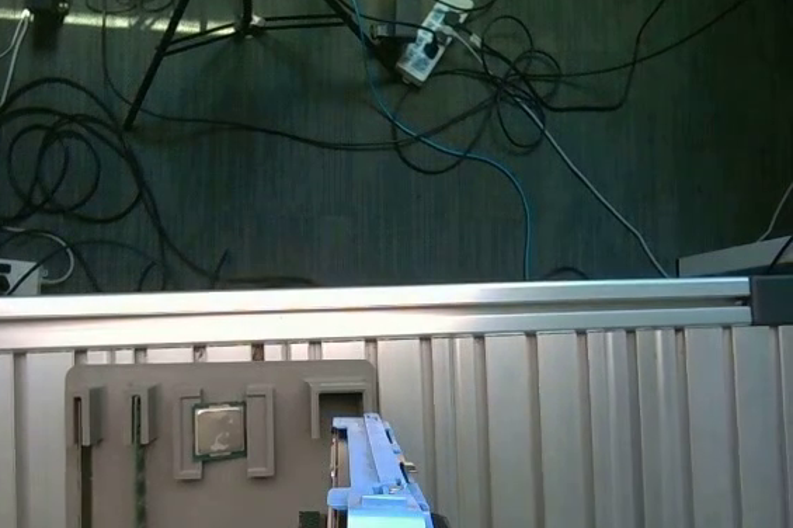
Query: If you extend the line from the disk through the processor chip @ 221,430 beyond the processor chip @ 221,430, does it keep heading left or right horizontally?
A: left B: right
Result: A
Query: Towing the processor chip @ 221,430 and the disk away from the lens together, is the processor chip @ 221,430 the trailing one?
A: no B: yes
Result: A
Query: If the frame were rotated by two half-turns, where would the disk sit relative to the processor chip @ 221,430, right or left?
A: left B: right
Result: B
